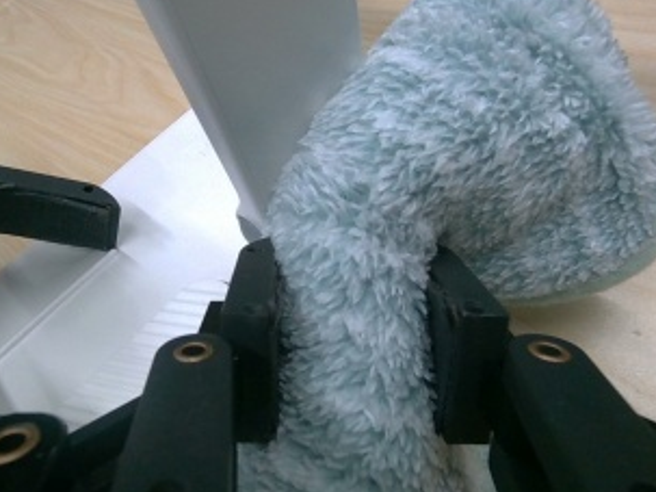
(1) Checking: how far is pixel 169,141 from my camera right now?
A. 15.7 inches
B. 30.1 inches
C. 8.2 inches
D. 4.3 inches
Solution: C.
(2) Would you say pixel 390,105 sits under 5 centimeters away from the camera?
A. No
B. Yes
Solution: A.
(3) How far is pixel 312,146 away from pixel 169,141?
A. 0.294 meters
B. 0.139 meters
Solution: B.
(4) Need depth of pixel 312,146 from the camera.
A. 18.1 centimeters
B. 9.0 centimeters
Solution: B.
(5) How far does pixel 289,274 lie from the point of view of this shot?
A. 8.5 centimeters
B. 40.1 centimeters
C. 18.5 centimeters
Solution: A.
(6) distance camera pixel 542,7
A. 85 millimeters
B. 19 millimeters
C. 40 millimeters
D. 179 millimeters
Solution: A.
